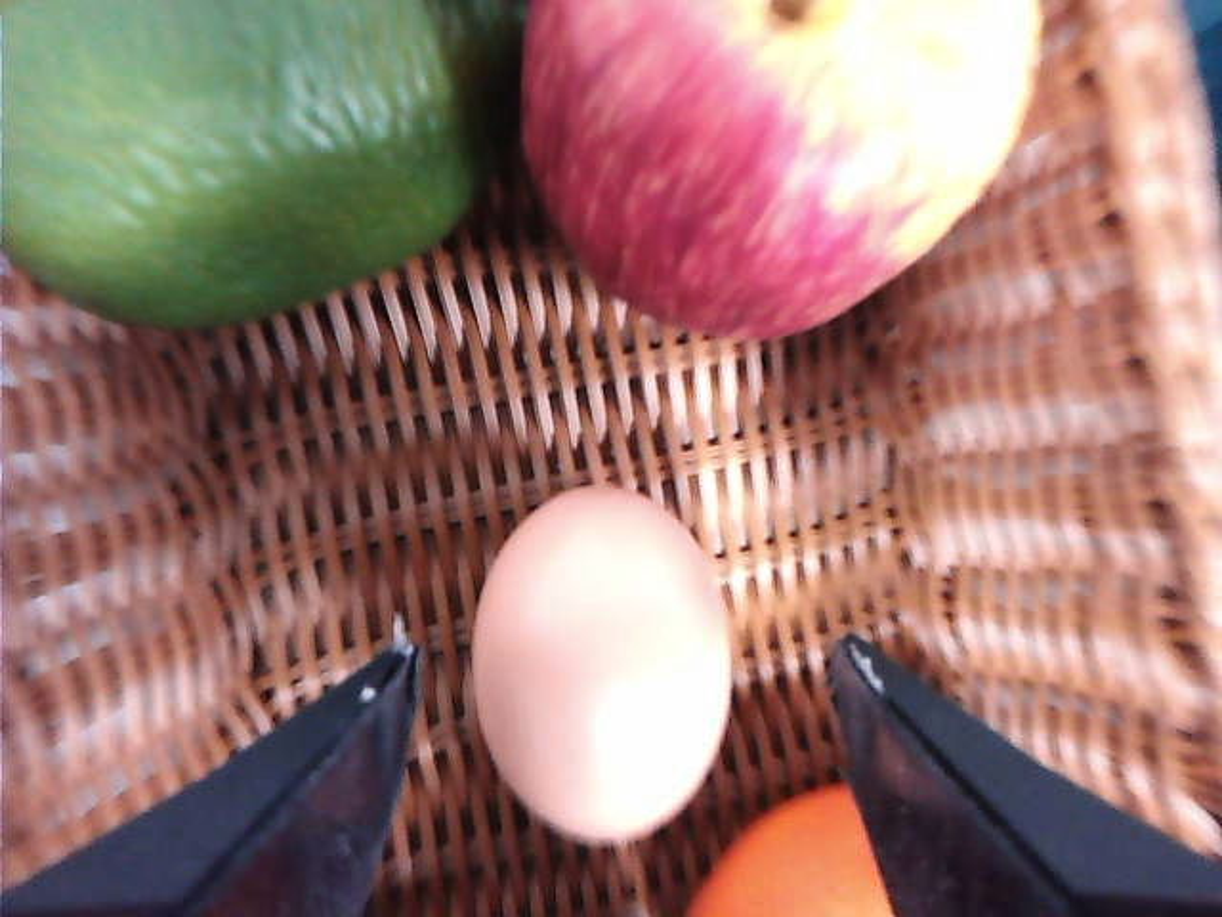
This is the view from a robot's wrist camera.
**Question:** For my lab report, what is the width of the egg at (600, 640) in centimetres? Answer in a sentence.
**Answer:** The physical width of the egg at (600, 640) comes out to 4.3 centimeters.

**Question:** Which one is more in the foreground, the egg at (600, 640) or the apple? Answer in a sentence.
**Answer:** In the comparison between the egg at (600, 640) and the apple, the closer to the camera is the apple.

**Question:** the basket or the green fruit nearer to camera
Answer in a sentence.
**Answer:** In this photo, of the basket and the green fruit, the one closer to the camera is the green fruit.

